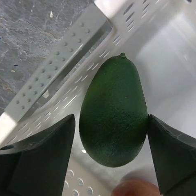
**Question:** Would a ruler show the dark green avocado at pixel (114,110) as wider than 12 centimeters?
**Answer:** no

**Question:** How long do you think the dark green avocado at pixel (114,110) is? (Unit: centimeters) Number only.
**Answer:** 8.9

**Question:** Which one's further back, the brown fruit at pixel (130,190) or the dark green avocado at pixel (114,110)?
**Answer:** brown fruit

